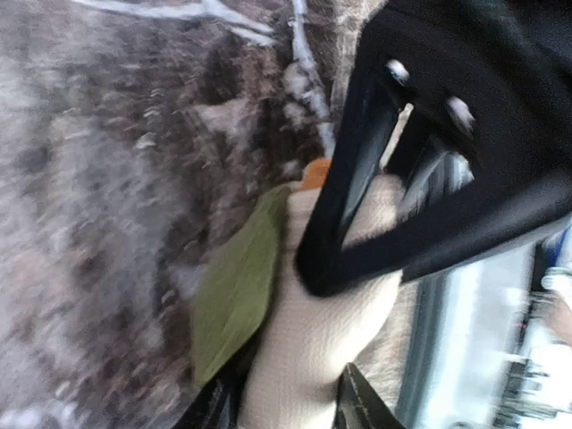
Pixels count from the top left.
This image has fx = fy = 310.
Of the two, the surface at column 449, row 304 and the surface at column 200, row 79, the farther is the surface at column 449, row 304.
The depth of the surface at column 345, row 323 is 3 inches.
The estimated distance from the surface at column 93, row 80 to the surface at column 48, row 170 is 1 inch.
